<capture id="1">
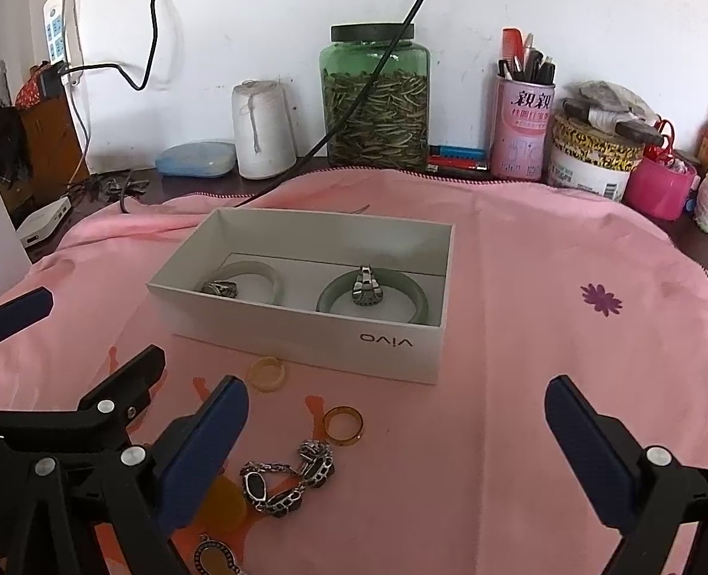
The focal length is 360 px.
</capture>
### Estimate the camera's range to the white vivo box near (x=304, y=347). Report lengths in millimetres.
around 200 mm

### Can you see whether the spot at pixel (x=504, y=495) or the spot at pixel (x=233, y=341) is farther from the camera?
the spot at pixel (x=233, y=341)

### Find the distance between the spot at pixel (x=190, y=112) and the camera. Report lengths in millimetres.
around 451 mm

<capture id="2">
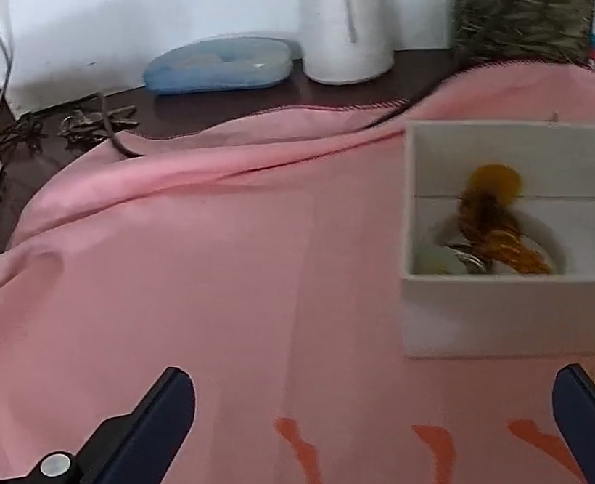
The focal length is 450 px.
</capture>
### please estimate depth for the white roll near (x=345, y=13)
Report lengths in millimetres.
around 301 mm

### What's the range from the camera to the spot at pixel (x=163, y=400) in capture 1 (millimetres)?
around 198 mm

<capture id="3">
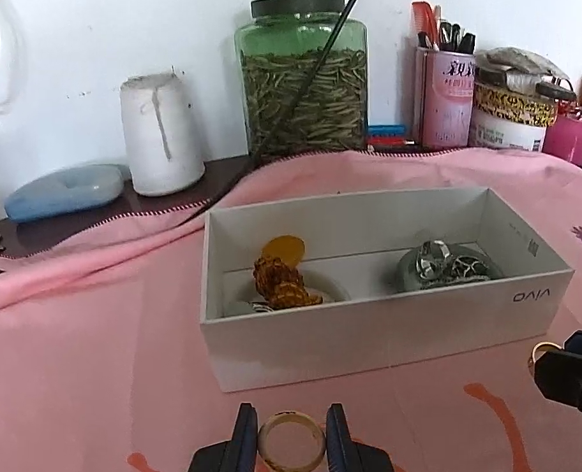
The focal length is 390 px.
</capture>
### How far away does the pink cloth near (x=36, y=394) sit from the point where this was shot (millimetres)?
around 173 mm

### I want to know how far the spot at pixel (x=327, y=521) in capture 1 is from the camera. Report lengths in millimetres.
around 143 mm

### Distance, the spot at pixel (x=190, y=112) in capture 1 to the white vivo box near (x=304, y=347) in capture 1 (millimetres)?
around 440 mm

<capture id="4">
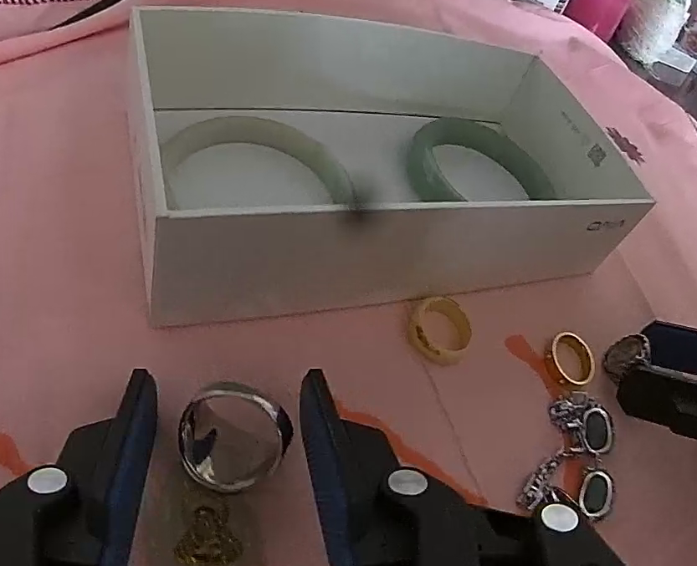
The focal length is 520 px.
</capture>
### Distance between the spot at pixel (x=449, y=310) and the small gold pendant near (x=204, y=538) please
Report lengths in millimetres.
around 104 mm

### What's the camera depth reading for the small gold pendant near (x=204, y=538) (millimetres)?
around 108 mm

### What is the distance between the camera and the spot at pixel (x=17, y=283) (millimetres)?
around 123 mm

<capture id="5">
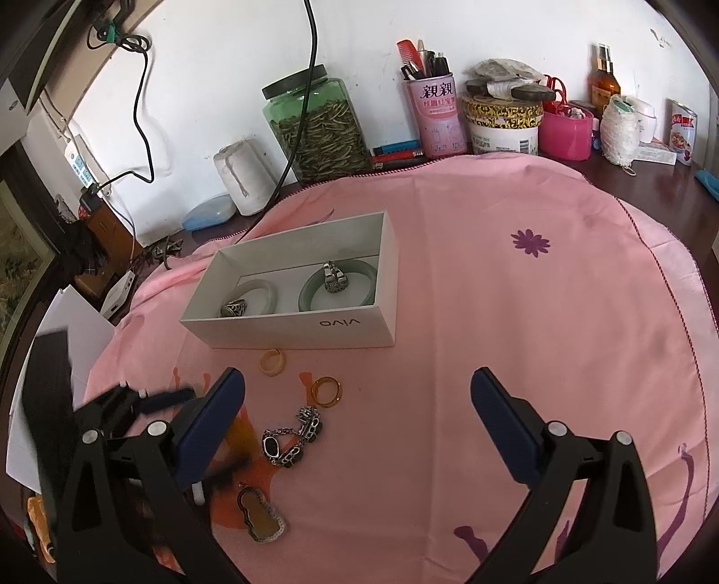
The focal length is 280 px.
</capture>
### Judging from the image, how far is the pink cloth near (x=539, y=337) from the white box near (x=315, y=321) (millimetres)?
around 149 mm

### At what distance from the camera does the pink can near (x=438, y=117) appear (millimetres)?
around 277 mm

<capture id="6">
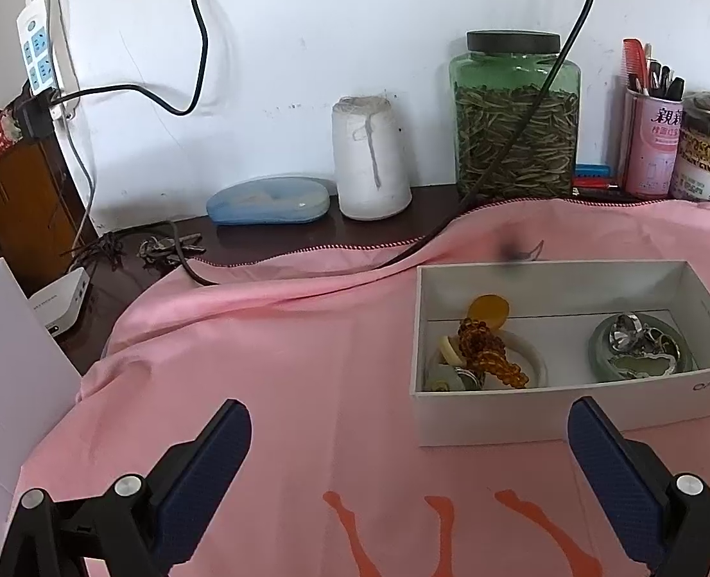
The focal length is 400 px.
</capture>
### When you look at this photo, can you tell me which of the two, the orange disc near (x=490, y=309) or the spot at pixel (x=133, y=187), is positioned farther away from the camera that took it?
the spot at pixel (x=133, y=187)

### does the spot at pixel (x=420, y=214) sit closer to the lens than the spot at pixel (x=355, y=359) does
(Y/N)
N

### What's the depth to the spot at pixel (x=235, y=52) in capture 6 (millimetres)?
around 357 mm

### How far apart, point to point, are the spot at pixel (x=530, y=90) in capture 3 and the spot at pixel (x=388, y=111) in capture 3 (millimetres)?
around 173 mm

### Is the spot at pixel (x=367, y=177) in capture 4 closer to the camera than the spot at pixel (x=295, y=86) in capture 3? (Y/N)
Y

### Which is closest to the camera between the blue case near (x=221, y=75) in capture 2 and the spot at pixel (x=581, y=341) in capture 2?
the spot at pixel (x=581, y=341) in capture 2

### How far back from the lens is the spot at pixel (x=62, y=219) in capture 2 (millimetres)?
around 266 mm

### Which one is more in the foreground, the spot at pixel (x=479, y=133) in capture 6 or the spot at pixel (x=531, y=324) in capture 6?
the spot at pixel (x=531, y=324) in capture 6

